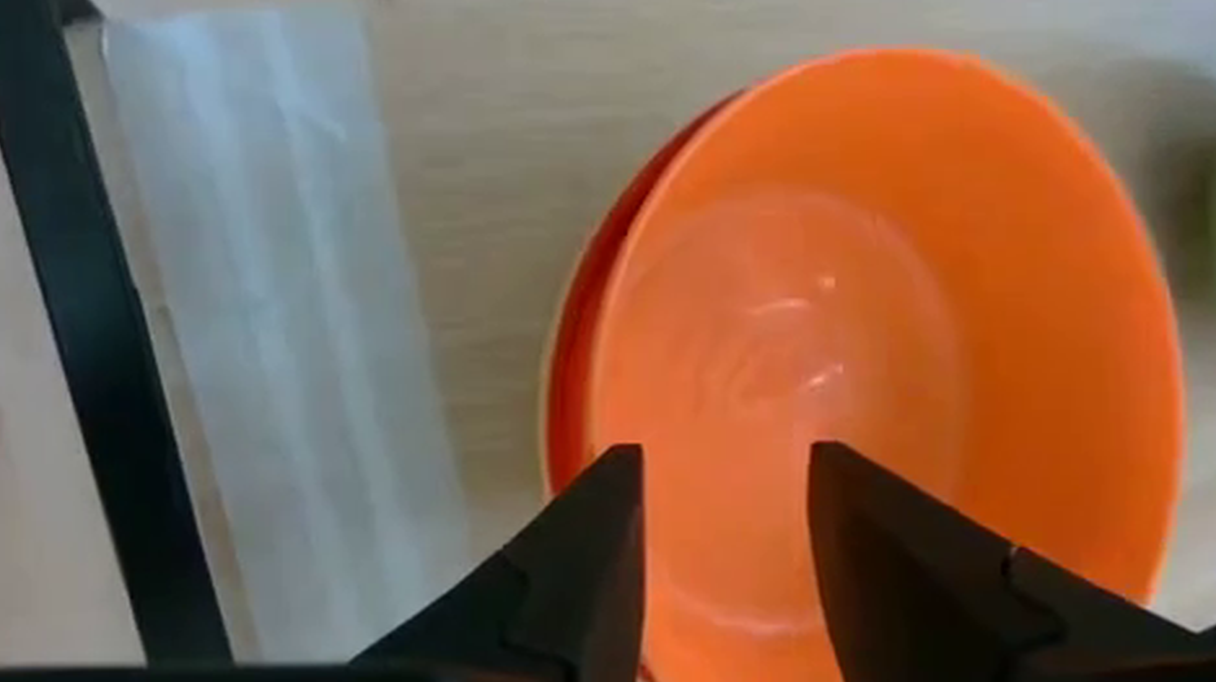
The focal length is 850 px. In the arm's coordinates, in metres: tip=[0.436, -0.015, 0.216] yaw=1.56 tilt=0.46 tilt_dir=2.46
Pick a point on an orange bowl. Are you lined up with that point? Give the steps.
Orange bowl: pixel (885, 286)
Where the gripper would land: (607, 435)
Gap right in the picture ~ 0.054 m
Gap up in the picture ~ 0.033 m
Picture right, in the arm's axes = (cos(yaw), sin(yaw)) = (cos(1.56), sin(1.56)) = (0.011, 1.000)
Picture up, in the arm's axes = (-sin(yaw), cos(yaw)) = (-1.000, 0.011)
Move = gap right * picture right + gap up * picture up = 0.054 * (0.011, 1.000) + 0.033 * (-1.000, 0.011) = (-0.032, 0.054) m
New position = tip + move = (0.436, -0.015) + (-0.032, 0.054) = (0.404, 0.039) m
Length of the move = sqrt((-0.032)**2 + 0.054**2) = 0.063 m
Lined up (within 0.02 m)? 0.063 >= 0.02, so no
